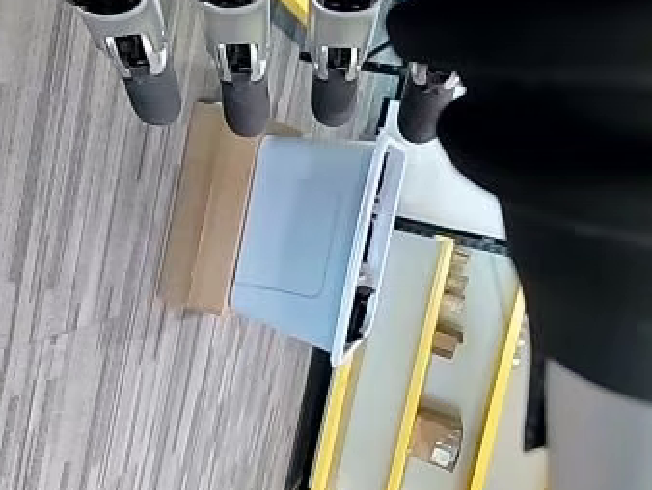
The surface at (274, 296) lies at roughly 1130 mm from the camera.
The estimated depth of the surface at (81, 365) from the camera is 1017 mm.
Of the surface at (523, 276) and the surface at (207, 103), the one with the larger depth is the surface at (207, 103).
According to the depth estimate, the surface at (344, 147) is 1066 mm from the camera.
